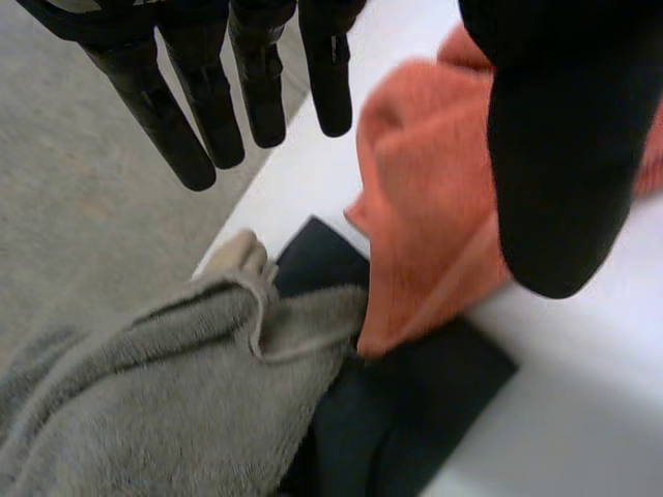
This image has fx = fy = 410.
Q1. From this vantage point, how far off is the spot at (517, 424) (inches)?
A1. 7 in

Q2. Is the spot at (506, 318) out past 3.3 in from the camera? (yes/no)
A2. yes

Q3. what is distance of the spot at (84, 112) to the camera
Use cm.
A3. 46 cm

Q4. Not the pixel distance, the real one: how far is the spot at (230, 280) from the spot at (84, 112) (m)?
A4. 0.37 m

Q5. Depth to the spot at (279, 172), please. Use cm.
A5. 51 cm

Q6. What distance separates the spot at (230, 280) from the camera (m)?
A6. 0.22 m

